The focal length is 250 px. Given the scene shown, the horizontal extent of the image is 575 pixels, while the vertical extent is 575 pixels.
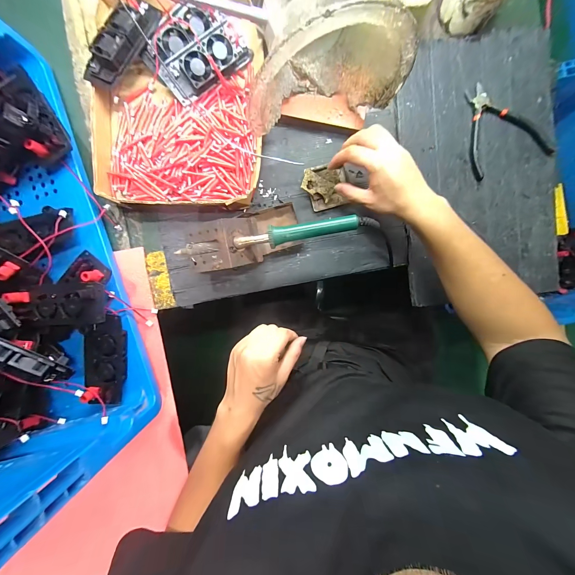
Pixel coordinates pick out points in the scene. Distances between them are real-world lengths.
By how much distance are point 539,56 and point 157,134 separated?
63.6 cm

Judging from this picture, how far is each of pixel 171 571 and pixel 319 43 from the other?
64.2 centimetres

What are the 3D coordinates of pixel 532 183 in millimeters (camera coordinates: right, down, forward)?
(420, -179, 435)

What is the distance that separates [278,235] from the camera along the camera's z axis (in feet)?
1.15

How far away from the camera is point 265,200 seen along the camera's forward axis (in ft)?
1.39

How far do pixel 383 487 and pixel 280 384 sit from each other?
6.33 inches

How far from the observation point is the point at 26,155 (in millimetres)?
358

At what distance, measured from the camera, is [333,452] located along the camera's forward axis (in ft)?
0.87

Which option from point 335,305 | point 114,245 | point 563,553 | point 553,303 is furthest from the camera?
point 335,305

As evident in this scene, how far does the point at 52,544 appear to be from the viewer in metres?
0.50

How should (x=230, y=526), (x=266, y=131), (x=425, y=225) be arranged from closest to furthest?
(x=230, y=526), (x=425, y=225), (x=266, y=131)

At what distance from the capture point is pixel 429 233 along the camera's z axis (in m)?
0.33

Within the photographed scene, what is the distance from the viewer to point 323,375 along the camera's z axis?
41.7cm

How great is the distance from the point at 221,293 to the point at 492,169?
1.671 feet

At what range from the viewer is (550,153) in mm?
420

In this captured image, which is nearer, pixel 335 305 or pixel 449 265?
pixel 449 265

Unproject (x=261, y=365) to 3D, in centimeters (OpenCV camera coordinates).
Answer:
(-3.2, 9.7, 31.3)

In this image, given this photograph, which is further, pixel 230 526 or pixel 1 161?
pixel 1 161

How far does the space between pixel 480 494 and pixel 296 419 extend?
0.19 meters

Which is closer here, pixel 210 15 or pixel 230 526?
pixel 230 526

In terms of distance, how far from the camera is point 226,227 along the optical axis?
0.34 m

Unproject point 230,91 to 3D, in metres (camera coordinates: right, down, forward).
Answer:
(-0.089, -0.308, 0.398)

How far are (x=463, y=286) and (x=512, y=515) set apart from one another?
24.3 centimetres
